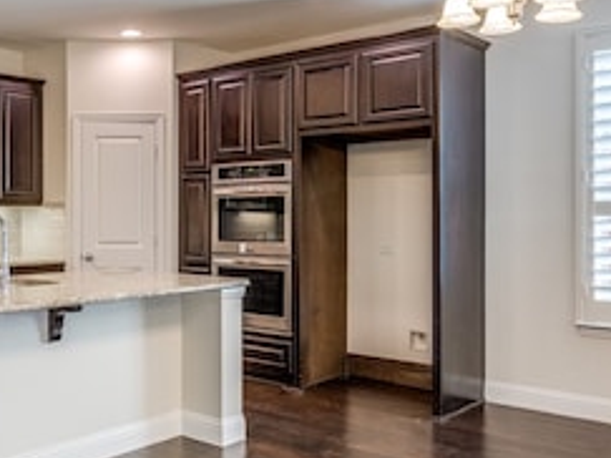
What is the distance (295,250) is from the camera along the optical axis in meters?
5.51

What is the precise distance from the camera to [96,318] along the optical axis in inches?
150

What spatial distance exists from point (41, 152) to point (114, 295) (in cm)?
328

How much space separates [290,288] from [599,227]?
201cm

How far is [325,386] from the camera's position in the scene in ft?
18.8

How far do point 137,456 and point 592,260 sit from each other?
3.01m

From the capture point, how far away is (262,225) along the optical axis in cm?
566

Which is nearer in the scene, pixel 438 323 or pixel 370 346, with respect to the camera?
pixel 438 323

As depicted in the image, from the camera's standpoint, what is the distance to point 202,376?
4227 millimetres

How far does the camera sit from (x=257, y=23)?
5.76 m

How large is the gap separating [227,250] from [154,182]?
90 cm

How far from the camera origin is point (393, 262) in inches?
231

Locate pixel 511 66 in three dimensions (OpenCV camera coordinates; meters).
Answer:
(1.32, -1.08, 5.28)

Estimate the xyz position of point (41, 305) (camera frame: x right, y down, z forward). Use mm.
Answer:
(-1129, 327, 3091)

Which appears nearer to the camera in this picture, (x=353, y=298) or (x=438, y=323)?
(x=438, y=323)

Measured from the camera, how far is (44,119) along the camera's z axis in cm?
624

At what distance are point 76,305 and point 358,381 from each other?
3.12m

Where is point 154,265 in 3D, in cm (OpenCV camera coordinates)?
(-127, 30, 617)

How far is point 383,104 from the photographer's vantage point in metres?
5.11

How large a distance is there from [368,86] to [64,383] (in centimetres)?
281
